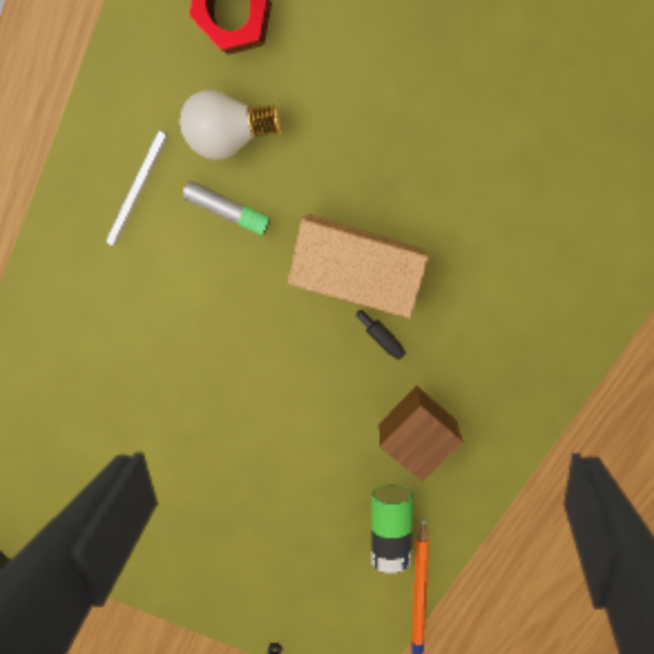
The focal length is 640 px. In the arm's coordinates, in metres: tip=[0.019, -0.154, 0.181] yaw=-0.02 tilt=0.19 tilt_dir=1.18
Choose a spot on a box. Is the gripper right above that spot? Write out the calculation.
Box: pixel (358, 266)
Where the gripper would land: (367, 262)
Gap right in the image ≈ -0.004 m
Gap up in the image ≈ -0.002 m
Image right, in the arm's axes = (cos(yaw), sin(yaw)) = (cos(-0.02), sin(-0.02)) = (1.000, -0.020)
Image up, in the arm's axes = (-sin(yaw), cos(yaw)) = (0.020, 1.000)
Move = gap right × image right + gap up × image up = -0.004 × (1.000, -0.020) + (-0.002) × (0.020, 1.000) = (-0.004, -0.002) m
Goal = tip + move = (0.019, -0.154) + (-0.004, -0.002) = (0.015, -0.156) m
Distance to move = √((-0.004)² + (-0.002)²) = 0.004 m
Lined up (within 0.02 m)? 0.004 < 0.02, so yes
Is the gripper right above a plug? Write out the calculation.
Plug: pixel (382, 335)
Where the gripper would land: (367, 262)
Gap right in the image ≈ 0.008 m
Gap up in the image ≈ -0.045 m
Image right, in the arm's axes = (cos(yaw), sin(yaw)) = (cos(-0.02), sin(-0.02)) = (1.000, -0.020)
Image up, in the arm's axes = (-sin(yaw), cos(yaw)) = (0.020, 1.000)
Move = gap right × image right + gap up × image up = 0.008 × (1.000, -0.020) + (-0.045) × (0.020, 1.000) = (0.007, -0.045) m
Goal = tip + move = (0.019, -0.154) + (0.007, -0.045) = (0.026, -0.199) m
Distance to move = √(0.007² + (-0.045)²) = 0.046 m
Lined up (within 0.02 m)? 0.046 ≥ 0.02, so no
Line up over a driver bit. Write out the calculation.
Driver bit: pixel (137, 188)
Where the gripper would land: (367, 262)
Gap right in the image ≈ -0.118 m
Gap up in the image ≈ 0.034 m
Image right, in the arm's axes = (cos(yaw), sin(yaw)) = (cos(-0.02), sin(-0.02)) = (1.000, -0.020)
Image up, in the arm's axes = (-sin(yaw), cos(yaw)) = (0.020, 1.000)
Move = gap right × image right + gap up × image up = -0.118 × (1.000, -0.020) + 0.034 × (0.020, 1.000) = (-0.117, 0.036) m
Goal = tip + move = (0.019, -0.154) + (-0.117, 0.036) = (-0.098, -0.118) m
Distance to move = √((-0.117)² + 0.036²) = 0.122 m
Lined up already (within 0.02 m)? 0.122 ≥ 0.02, so no
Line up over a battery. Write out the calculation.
Battery: pixel (226, 208)
Where the gripper would land: (367, 262)
Gap right in the image ≈ -0.073 m
Gap up in the image ≈ 0.025 m
Image right, in the arm's axes = (cos(yaw), sin(yaw)) = (cos(-0.02), sin(-0.02)) = (1.000, -0.020)
Image up, in the arm's axes = (-sin(yaw), cos(yaw)) = (0.020, 1.000)
Move = gap right × image right + gap up × image up = -0.073 × (1.000, -0.020) + 0.025 × (0.020, 1.000) = (-0.072, 0.026) m
Goal = tip + move = (0.019, -0.154) + (-0.072, 0.026) = (-0.053, -0.128) m
Distance to move = √((-0.072)² + 0.026²) = 0.077 m
Lined up already (within 0.02 m)? 0.077 ≥ 0.02, so no
